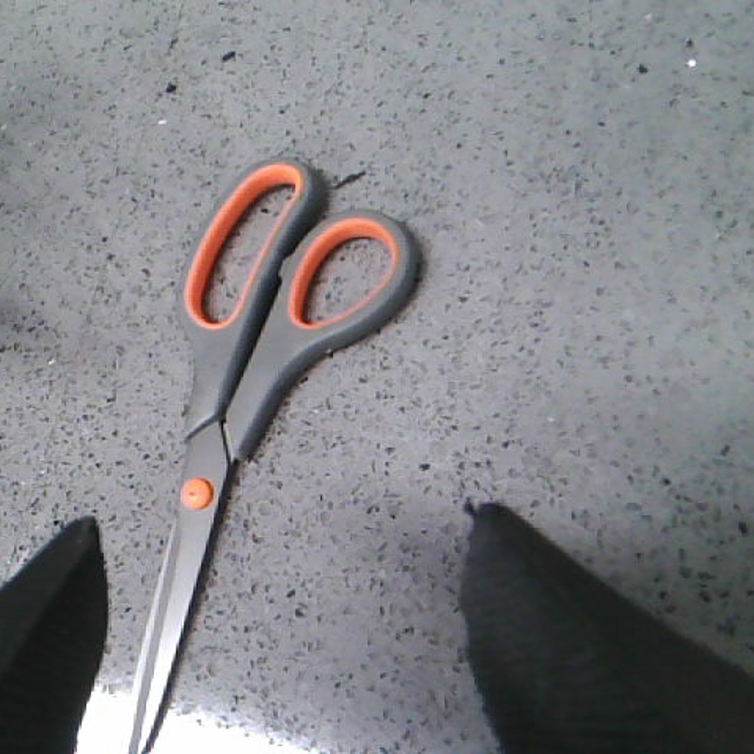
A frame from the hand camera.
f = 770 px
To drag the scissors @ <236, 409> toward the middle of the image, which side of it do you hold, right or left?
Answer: right
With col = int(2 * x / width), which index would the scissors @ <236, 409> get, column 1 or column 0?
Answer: column 0
